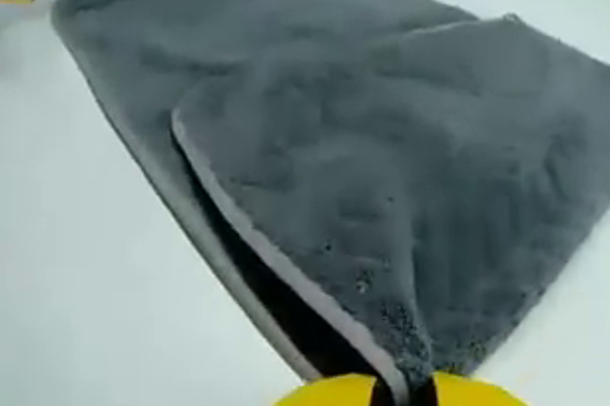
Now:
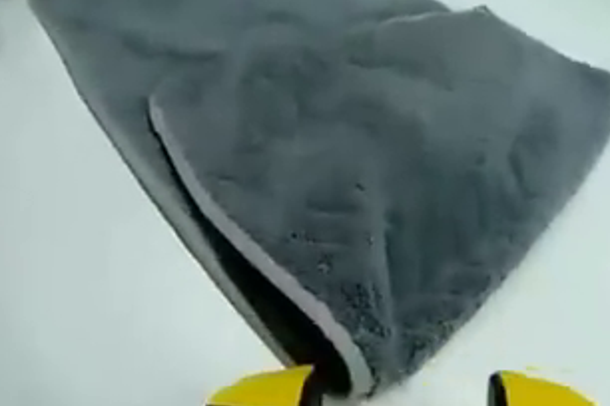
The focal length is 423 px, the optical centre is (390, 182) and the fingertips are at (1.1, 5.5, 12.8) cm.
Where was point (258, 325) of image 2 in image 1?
[282, 340]
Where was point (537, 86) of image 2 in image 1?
[566, 92]
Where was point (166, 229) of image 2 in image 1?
[185, 241]
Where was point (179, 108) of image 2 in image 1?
[201, 121]
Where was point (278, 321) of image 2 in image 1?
[306, 340]
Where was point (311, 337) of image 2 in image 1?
[348, 359]
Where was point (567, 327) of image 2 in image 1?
[609, 341]
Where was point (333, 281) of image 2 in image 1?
[373, 301]
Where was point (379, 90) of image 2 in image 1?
[405, 102]
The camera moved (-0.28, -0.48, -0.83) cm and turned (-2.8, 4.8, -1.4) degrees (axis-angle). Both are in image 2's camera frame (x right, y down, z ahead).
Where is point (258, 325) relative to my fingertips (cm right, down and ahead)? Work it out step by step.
Match in image 1: (282, 340)
Lens distortion: too large to triangulate
Estimated depth ≈ 13.5 cm
Right of the camera ≈ -4.5 cm
Down from the camera ≈ 4.9 cm
Offset = (right, down, depth) − fingertips = (-4.5, 4.9, 13.5) − (1.1, 5.5, 12.8) = (-5.6, -0.6, 0.7) cm
Between the fingers? no
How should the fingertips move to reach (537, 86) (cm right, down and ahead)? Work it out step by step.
Match in image 1: (566, 92)
Lens distortion: too large to triangulate
Estimated depth ≈ 30.8 cm
Right of the camera ≈ 11.4 cm
Down from the camera ≈ -7.5 cm
Offset = (right, down, depth) − fingertips = (11.4, -7.5, 30.8) − (1.1, 5.5, 12.8) = (10.3, -13.0, 18.0) cm
Between the fingers? no
